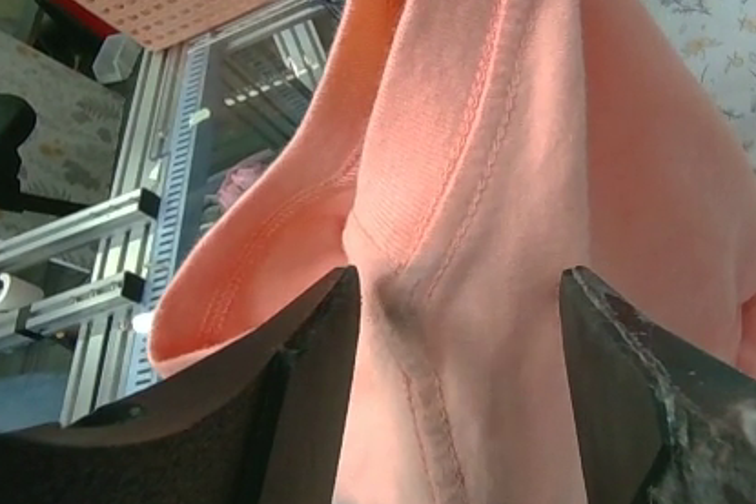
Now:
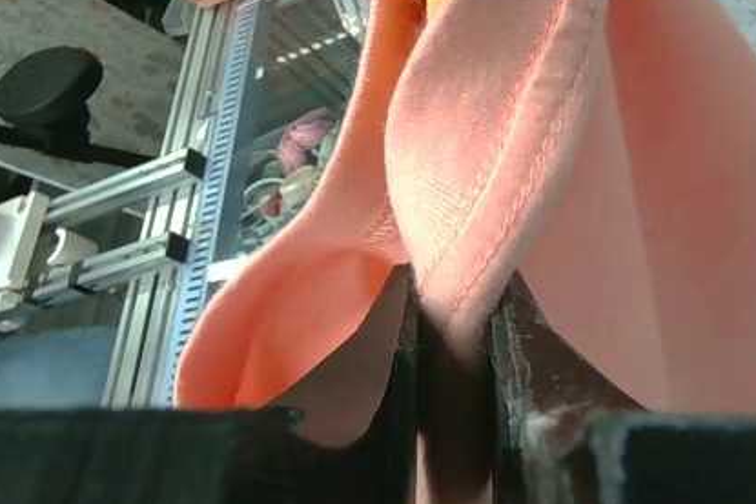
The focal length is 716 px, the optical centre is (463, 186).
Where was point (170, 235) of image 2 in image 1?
[125, 275]
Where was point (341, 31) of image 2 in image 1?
[289, 73]
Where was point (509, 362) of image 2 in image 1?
on the gripper
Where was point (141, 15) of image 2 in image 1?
[70, 62]
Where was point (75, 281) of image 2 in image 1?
[23, 325]
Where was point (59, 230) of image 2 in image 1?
[2, 275]
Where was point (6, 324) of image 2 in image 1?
out of view
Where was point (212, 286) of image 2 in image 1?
hidden
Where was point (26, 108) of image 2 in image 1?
out of view
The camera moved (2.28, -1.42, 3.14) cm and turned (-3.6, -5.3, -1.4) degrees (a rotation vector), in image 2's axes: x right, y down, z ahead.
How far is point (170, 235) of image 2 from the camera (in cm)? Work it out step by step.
In image 1: (125, 275)
Lens distortion: small
Without the rotation = (125, 275) rotated by (3.6, 5.3, 1.4) degrees = (203, 220)
Shift in x = 203 − 170 = 33 px
Pixels from centre = 203 − 463 = -260 px
Depth = (focal length × move right − pixels from centre × move ahead) ÷ shift = (716 × 2.28 − (-260) × 3.14) ÷ 33 = (1632.48 − (-816.4)) ÷ 33 = 2448.88 ÷ 33 = 74.2 cm
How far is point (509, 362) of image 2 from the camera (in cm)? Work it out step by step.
In image 1: it moves with the camera, so can't triangulate
Estimated depth ≈ 9.4 cm
